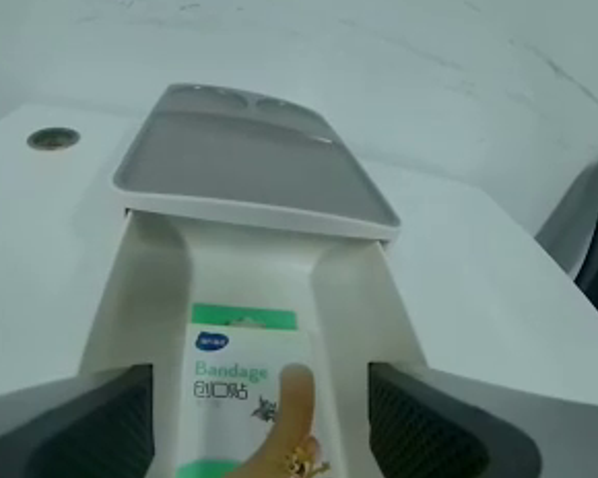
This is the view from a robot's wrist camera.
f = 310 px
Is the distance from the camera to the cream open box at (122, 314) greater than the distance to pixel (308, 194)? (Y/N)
N.

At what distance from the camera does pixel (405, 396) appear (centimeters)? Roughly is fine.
7

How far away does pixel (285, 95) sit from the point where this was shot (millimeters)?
467

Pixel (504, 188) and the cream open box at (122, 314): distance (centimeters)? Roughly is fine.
84

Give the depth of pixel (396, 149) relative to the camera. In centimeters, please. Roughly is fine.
57

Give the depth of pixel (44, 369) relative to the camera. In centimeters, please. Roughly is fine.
15

